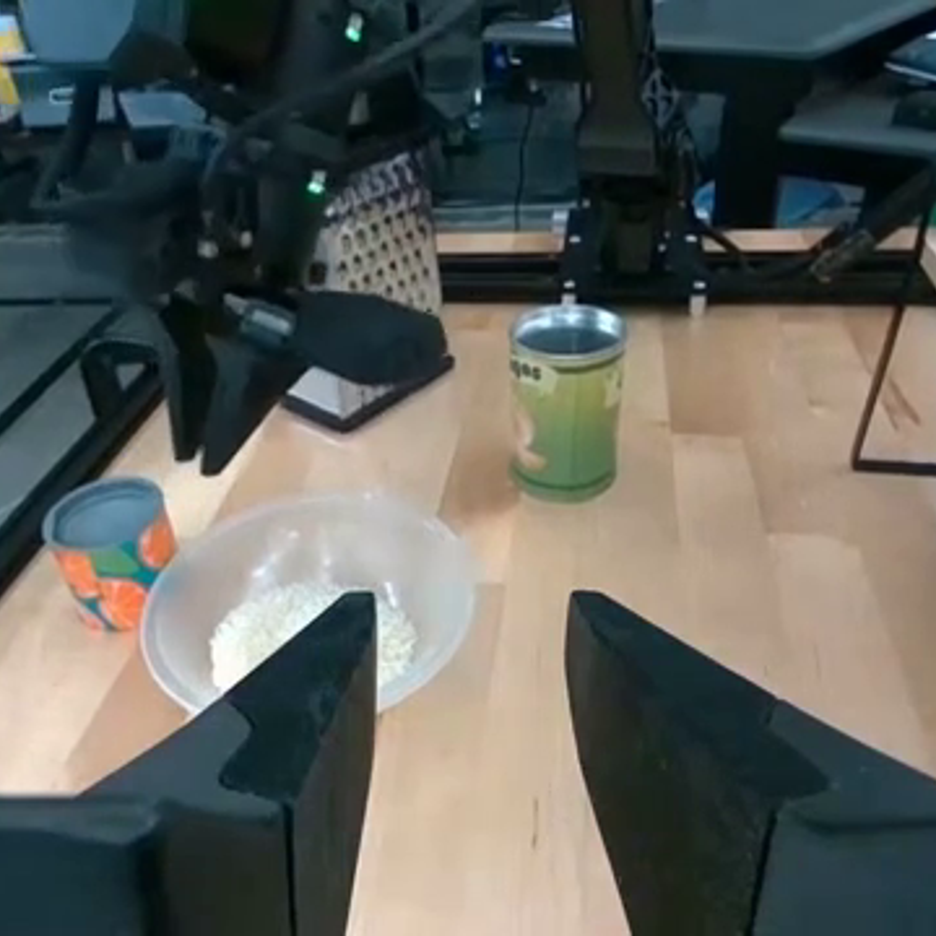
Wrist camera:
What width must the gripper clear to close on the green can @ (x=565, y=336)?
about 59mm
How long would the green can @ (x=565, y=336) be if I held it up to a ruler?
about 117mm
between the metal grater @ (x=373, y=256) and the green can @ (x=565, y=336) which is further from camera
the metal grater
